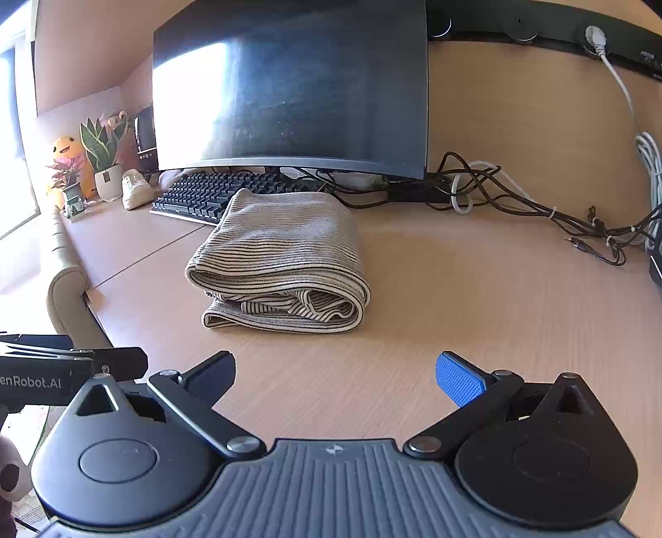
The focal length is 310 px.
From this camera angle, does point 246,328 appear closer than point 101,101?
Yes

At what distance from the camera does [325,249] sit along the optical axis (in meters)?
0.274

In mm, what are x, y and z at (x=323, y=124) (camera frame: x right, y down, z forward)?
(-20, -216, 386)

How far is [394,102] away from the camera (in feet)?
1.027

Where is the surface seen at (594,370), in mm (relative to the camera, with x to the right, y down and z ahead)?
(222, 77, 188)

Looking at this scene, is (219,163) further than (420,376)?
Yes

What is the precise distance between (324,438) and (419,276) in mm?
206

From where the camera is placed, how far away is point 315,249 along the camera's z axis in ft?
0.892

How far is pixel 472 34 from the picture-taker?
13.29 inches

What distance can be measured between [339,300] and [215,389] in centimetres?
15.9

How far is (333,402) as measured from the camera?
210 millimetres

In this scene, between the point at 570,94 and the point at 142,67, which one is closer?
the point at 570,94

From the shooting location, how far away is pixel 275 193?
471 mm

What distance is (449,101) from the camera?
0.432 metres

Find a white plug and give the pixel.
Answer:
(596, 37)

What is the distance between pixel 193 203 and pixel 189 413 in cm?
55.9

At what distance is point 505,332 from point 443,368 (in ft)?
0.543

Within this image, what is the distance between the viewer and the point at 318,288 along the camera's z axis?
243 mm
